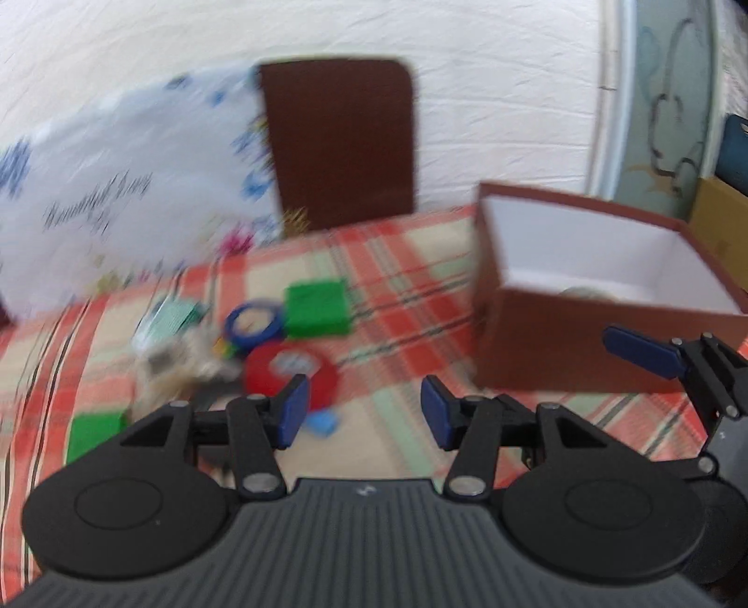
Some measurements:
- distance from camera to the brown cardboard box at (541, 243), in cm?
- Around 34.5 centimetres.
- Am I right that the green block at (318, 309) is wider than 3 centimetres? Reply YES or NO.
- YES
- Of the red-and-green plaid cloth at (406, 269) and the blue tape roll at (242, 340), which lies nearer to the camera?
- Closer: the blue tape roll
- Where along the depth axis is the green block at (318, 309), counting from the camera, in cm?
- 30.9 centimetres or so.
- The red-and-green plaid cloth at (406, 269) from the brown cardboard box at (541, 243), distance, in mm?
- roughly 155 millimetres
